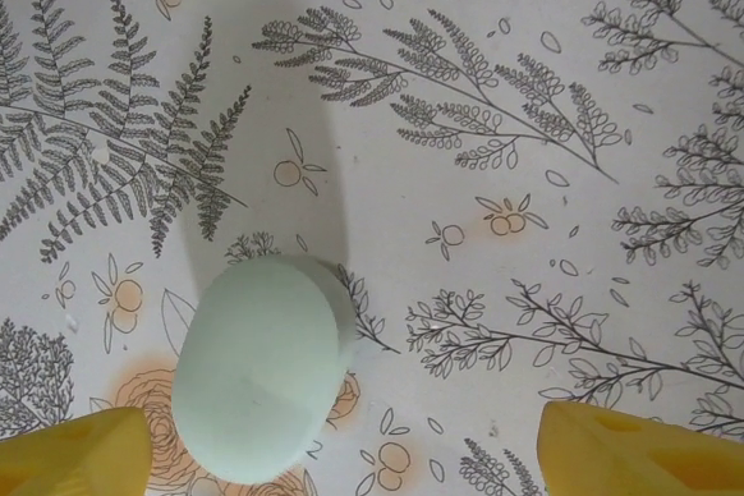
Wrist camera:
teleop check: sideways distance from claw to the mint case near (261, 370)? Roughly 19 mm to the left.
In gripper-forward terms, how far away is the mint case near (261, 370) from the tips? Around 22 mm forward.
